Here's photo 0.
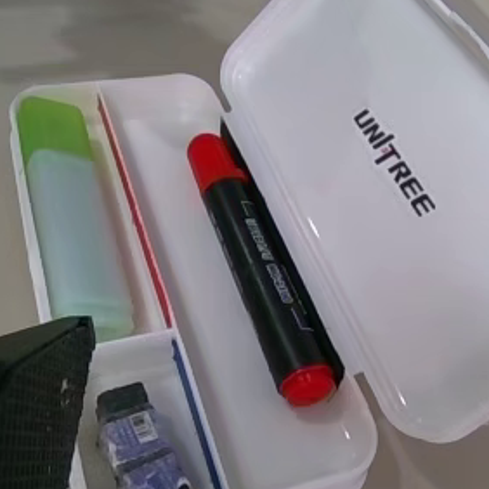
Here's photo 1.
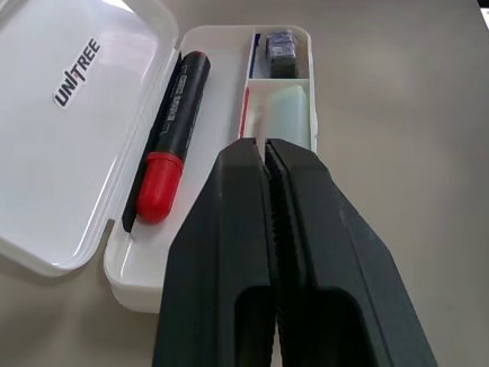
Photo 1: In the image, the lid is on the left.
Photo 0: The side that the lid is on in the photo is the right.
